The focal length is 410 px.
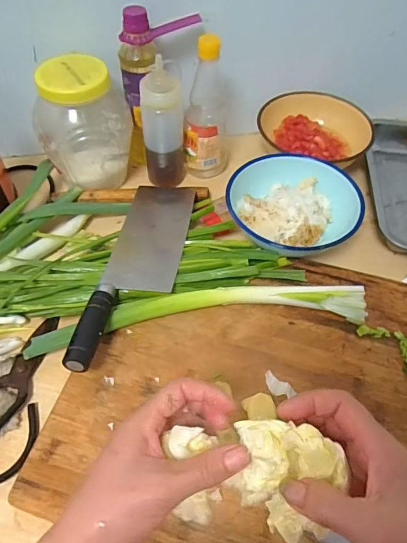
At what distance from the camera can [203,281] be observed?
0.488m

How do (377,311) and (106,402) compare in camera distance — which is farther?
(377,311)

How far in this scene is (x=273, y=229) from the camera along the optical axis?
1.753ft

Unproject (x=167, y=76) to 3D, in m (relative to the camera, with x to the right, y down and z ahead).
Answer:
(-0.046, -0.245, 0.515)

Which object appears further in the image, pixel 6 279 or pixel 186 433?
pixel 6 279

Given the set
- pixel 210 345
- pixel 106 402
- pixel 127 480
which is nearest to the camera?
pixel 127 480

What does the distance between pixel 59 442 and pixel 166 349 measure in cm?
14.1

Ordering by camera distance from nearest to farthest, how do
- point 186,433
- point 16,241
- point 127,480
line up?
point 127,480 < point 186,433 < point 16,241

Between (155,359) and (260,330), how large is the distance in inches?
4.91

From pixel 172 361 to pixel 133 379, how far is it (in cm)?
4.6

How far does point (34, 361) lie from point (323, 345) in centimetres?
32.9

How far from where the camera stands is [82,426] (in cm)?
40.8

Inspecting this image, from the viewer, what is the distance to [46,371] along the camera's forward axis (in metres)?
0.468

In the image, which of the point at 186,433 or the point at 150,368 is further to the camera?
the point at 150,368

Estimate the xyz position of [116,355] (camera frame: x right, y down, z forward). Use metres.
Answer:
(-0.097, 0.093, 0.454)

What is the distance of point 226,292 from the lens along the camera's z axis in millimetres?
481

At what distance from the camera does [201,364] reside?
1.483 ft

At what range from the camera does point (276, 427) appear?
0.842 ft

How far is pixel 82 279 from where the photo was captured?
0.485 metres

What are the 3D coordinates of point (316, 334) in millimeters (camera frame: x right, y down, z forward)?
(131, 73, 475)

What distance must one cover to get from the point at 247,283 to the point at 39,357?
0.260 metres

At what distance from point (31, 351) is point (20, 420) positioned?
0.073 meters

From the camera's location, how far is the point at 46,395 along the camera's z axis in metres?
0.453
